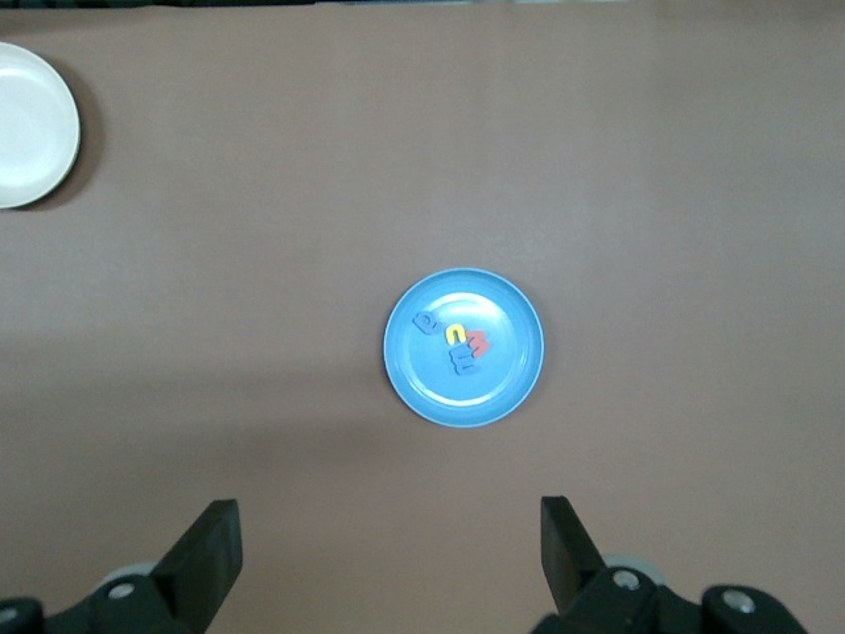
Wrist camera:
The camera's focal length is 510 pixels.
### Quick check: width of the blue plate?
19.6 centimeters.

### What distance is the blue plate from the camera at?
64.6 centimeters.

